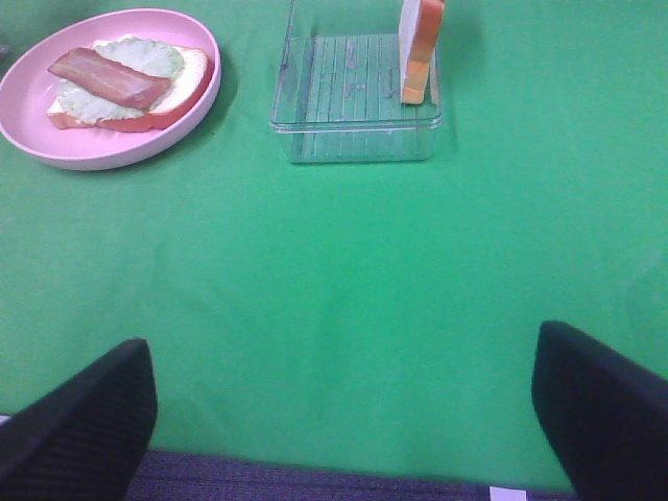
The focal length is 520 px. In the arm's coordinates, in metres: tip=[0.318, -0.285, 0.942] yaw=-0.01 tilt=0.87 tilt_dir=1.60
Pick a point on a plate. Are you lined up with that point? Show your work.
Plate: at (104, 157)
Going straight down, the gripper lands at: (342, 460)
Gap right in the picture ≈ -0.187 m
Gap up in the picture ≈ 0.227 m
Picture right, in the arm's axes = (cos(yaw), sin(yaw)) = (cos(-0.01), sin(-0.01)) = (1.000, -0.010)
Picture up, in the arm's axes = (-sin(yaw), cos(yaw)) = (0.010, 1.000)
Move = gap right × picture right + gap up × picture up = -0.187 × (1.000, -0.010) + 0.227 × (0.010, 1.000) = (-0.185, 0.229) m
Goal = tip + move = (0.318, -0.285) + (-0.185, 0.229) = (0.133, -0.056) m
Distance to move = √((-0.185)² + 0.229²) = 0.294 m
Lined up (within 0.02 m)? 0.294 ≥ 0.02, so no
